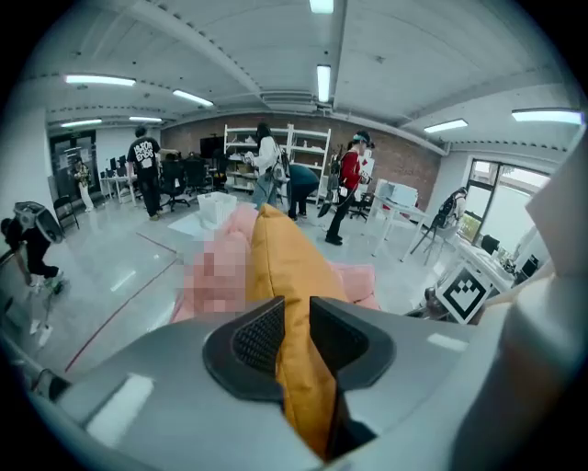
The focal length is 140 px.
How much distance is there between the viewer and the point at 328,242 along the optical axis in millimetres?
2114

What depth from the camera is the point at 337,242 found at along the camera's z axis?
2067mm

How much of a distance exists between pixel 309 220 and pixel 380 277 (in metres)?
1.71

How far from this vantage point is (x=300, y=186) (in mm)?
2140

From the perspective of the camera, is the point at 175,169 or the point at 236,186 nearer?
the point at 175,169

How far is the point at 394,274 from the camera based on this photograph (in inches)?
60.56

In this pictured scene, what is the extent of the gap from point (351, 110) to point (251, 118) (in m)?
2.99

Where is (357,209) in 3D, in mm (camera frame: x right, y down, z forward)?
(1619, -600, 3452)

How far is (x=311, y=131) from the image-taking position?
3.46 metres

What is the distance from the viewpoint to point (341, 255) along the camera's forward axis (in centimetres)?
184.7

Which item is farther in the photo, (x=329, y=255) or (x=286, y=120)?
(x=286, y=120)

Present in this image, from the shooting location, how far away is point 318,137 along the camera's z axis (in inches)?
131.85

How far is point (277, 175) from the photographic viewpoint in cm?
173.4

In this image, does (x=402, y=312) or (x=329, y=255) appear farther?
(x=329, y=255)

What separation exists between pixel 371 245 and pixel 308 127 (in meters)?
3.59

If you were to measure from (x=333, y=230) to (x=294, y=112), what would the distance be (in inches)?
144.44

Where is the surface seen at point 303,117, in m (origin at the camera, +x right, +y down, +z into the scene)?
(0.208, -3.318, 3.331)

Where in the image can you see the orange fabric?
[286, 262]
